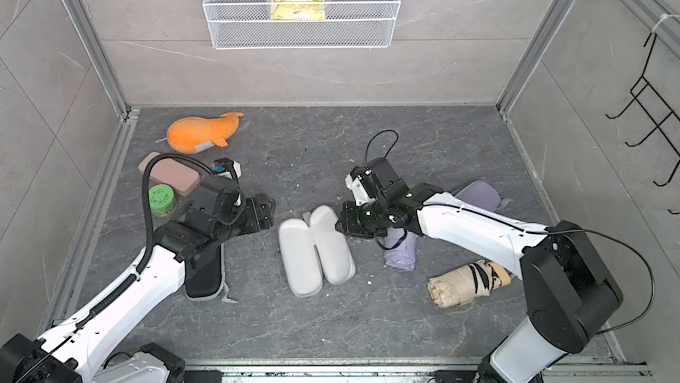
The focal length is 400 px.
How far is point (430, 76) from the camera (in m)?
1.186
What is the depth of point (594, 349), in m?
0.809
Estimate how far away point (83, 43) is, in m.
1.051
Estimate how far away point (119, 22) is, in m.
1.042
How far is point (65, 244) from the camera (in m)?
0.996
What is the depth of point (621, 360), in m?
0.830
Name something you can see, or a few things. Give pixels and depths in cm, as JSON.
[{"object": "yellow packet in basket", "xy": [290, 0], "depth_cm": 88.8}, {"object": "orange plush whale toy", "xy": [187, 135], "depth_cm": 109.1}]
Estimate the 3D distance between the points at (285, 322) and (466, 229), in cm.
45.8
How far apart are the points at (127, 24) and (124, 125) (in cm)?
33.0
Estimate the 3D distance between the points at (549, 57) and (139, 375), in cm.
118.4
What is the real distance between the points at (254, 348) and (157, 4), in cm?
83.1
